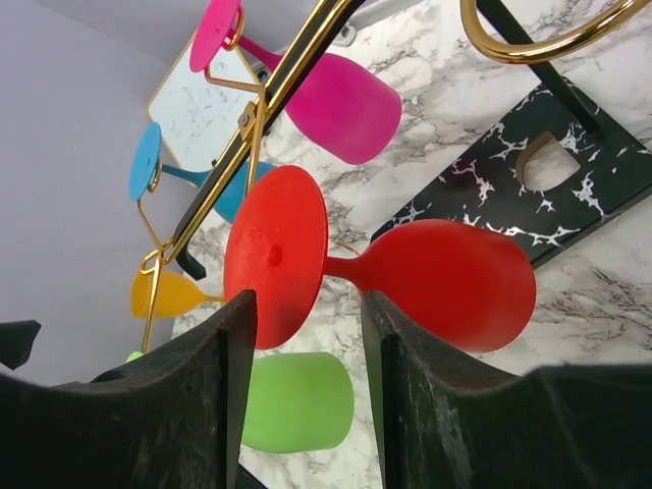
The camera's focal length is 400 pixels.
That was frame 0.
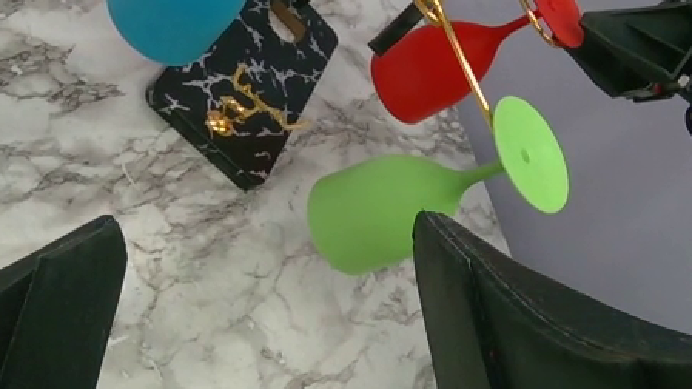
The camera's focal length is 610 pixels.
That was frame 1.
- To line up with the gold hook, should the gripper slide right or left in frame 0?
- right
